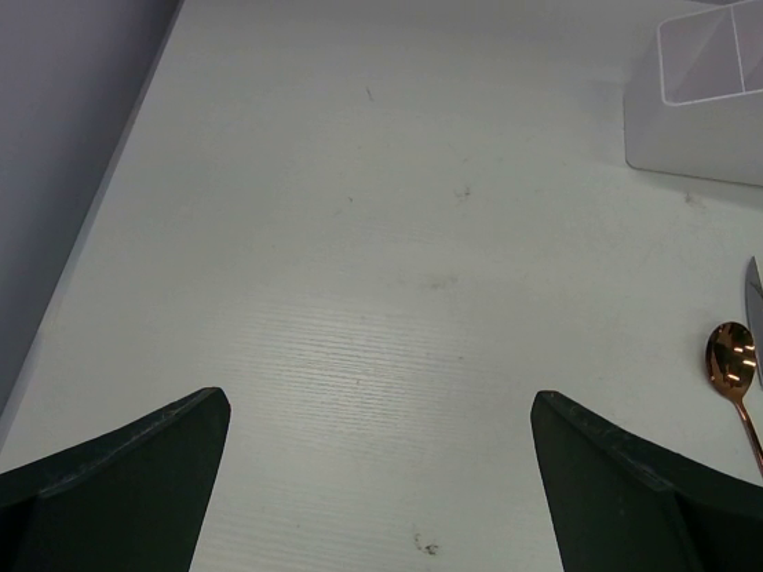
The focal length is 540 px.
Of the two sideways gaps around the copper spoon at [730, 359], is the gap to the left border the smaller one?
No
Which way, right or left, should you tell someone standing behind the camera and facing the same way to turn so the containers at [736, 109] is straight ahead?
Right
Would it be wrong to say the gripper is to the left of the copper spoon at [730, 359] in the wrist camera image?
No
